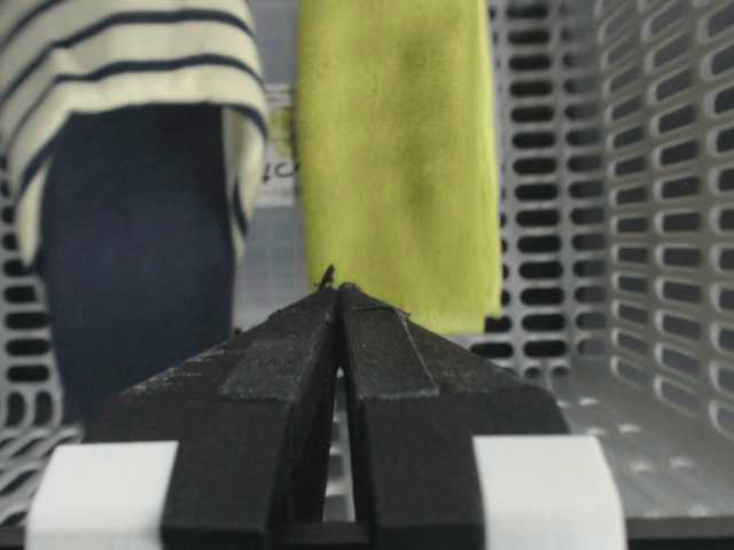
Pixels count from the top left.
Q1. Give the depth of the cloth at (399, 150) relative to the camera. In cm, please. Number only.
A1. 29.0

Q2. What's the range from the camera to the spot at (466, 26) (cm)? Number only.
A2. 28.4

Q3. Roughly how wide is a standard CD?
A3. About 12 centimetres

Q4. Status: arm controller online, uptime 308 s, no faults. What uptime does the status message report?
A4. The reported uptime is 308 s.

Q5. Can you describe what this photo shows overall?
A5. A black two-fingered gripper with white patches points into a grey plastic basket with slotted walls. Inside are a yellow cloth, a cream fabric with dark stripes and a piece of dark navy fabric. The fabrics are slightly blurry.

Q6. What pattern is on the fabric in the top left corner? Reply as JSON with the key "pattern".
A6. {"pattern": "stripes"}

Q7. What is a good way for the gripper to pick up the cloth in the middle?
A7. Pinch a fold gently and lift slowly.

